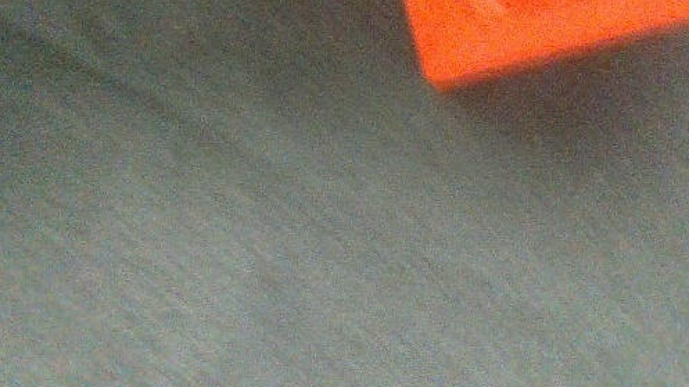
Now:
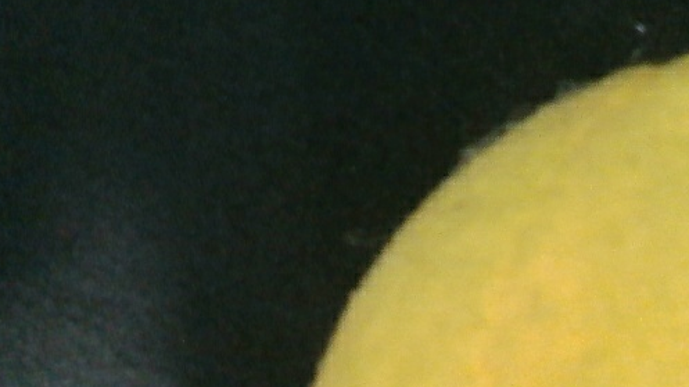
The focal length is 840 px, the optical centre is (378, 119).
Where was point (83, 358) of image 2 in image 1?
out of view
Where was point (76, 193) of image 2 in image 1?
out of view
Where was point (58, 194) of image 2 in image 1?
out of view
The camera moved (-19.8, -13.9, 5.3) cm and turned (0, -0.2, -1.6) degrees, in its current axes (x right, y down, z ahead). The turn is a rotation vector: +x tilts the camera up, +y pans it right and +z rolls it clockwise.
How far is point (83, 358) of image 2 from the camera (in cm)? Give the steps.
In image 1: out of view, so can't triangulate
Depth by eye ~ 10.3 cm
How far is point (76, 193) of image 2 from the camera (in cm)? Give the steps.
In image 1: out of view, so can't triangulate
Depth by eye ~ 10.3 cm
